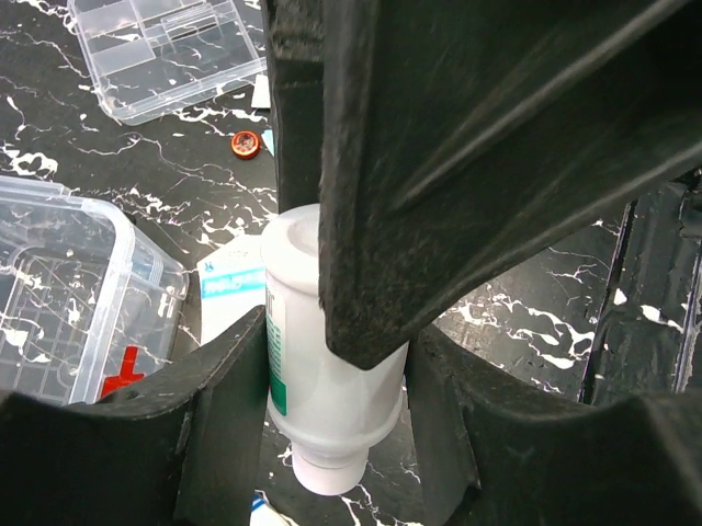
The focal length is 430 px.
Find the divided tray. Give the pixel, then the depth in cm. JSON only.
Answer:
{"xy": [163, 49], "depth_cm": 42.4}

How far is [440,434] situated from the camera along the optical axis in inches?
3.44

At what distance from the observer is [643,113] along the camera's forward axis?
0.07 metres

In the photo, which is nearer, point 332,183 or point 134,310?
point 332,183

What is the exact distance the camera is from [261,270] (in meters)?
0.34

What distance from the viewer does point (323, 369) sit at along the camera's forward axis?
11.3 cm

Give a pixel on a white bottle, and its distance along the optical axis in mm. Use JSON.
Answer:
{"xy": [329, 384], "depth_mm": 114}

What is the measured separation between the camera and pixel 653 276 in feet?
1.23

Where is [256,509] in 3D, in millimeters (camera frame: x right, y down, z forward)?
(-62, 174, 304)

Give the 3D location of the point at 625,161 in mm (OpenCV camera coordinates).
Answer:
(44, -16, 66)

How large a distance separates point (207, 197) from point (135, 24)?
8.11 inches

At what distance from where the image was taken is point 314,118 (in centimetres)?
12.9

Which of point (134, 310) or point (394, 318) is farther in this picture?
point (134, 310)

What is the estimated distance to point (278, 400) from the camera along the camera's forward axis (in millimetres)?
128

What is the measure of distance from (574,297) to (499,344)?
0.08 metres

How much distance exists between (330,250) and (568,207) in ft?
0.13

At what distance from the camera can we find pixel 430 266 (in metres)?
0.08

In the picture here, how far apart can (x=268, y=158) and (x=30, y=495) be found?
14.99 inches

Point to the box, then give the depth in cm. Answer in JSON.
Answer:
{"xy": [65, 307], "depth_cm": 35.9}

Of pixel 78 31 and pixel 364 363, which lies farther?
pixel 78 31
